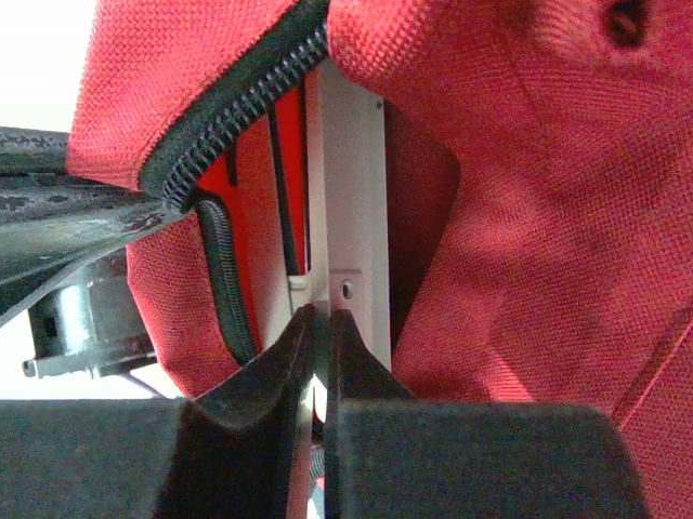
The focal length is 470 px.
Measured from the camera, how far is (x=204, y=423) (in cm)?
3.8

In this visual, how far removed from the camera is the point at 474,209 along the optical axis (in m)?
0.134

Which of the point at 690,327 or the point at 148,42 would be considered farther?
the point at 690,327

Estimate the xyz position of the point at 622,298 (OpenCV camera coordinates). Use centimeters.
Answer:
(6.4, 0.9, 10.9)

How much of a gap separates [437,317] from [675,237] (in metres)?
0.066

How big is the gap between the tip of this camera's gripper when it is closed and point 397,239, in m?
0.035

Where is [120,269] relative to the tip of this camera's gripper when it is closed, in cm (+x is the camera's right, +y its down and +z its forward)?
(-13.6, -1.2, 14.6)

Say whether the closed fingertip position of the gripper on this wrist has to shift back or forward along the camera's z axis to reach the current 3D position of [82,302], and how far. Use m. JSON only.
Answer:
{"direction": "forward", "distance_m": 0.133}

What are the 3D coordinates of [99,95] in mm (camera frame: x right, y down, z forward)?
(-41, -27, 77)

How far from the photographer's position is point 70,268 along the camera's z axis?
103mm

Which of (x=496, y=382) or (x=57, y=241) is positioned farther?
(x=496, y=382)

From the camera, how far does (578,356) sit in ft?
0.390

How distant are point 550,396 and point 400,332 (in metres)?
0.050

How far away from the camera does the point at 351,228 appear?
0.455 feet

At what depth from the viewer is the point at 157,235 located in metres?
0.117

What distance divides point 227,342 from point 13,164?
0.075m

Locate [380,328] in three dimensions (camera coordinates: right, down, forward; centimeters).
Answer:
(1.1, 2.1, 14.7)

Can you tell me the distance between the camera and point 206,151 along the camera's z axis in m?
0.082

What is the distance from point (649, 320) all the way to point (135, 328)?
0.277m

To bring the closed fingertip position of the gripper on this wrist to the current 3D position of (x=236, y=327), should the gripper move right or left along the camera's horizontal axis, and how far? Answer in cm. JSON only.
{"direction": "left", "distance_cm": 2.5}

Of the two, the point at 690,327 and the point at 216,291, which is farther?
the point at 216,291

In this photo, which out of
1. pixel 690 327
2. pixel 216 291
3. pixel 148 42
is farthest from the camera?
pixel 216 291

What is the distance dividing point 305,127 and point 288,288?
4.8 centimetres

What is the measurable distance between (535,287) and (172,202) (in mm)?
93

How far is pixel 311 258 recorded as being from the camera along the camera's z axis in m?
0.137

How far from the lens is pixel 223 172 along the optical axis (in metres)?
0.129

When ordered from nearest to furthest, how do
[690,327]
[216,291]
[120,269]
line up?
[690,327]
[216,291]
[120,269]
